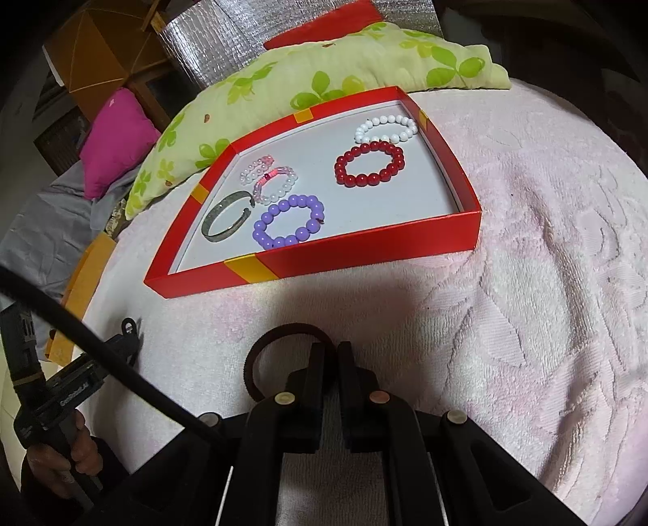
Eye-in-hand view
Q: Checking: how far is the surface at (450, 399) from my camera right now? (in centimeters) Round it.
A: 9 cm
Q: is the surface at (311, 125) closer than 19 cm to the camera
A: No
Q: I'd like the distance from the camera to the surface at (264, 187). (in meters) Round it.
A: 0.24 m
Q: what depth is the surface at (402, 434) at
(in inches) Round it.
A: 2 in
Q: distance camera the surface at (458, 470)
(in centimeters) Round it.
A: 5 cm
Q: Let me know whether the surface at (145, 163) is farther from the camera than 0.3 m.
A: Yes
